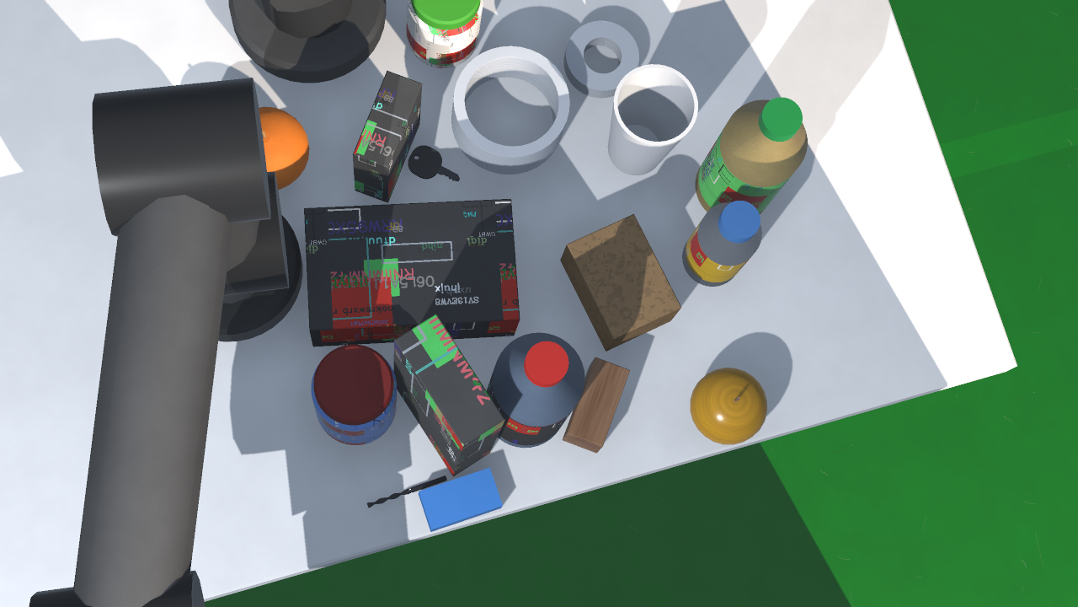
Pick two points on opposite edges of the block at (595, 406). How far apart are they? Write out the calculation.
Physical span ≈ 7.0 cm
Edge pixels: (580, 447), (611, 363)
Apparent span = √((611 - 580)² + (447 - 363)²) = 90 px
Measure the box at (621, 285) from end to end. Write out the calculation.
Physical span ≈ 8.8 cm
Edge pixels: (595, 232), (645, 332)
Apparent span = √((645 - 595)² + (332 - 232)²) = 112 px
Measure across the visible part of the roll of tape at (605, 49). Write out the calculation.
Physical span ≈ 6.6 cm
Edge pixels: (575, 87), (623, 28)
Apparent span = √((623 - 575)² + (87 - 28)²) = 76 px
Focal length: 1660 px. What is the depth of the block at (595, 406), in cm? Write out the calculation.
Depth = focal length × physical span / apparent span = 1660 × 7.0 / 90 = 129.1 cm
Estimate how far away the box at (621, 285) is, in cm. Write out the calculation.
Depth = focal length × physical span / apparent span = 1660 × 8.8 / 112 = 130.4 cm
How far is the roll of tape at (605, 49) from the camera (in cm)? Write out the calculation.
Depth = focal length × physical span / apparent span = 1660 × 6.6 / 76 = 144.2 cm
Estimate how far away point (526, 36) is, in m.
1.400
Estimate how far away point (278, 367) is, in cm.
132.0
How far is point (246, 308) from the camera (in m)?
1.292
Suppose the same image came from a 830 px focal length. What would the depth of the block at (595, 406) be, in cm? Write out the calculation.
Depth = focal length × physical span / apparent span = 830 × 7.0 / 90 = 64.6 cm
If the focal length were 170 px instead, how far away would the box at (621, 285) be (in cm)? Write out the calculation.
Depth = focal length × physical span / apparent span = 170 × 8.8 / 112 = 13.4 cm
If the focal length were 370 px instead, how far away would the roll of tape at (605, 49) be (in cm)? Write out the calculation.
Depth = focal length × physical span / apparent span = 370 × 6.6 / 76 = 32.1 cm
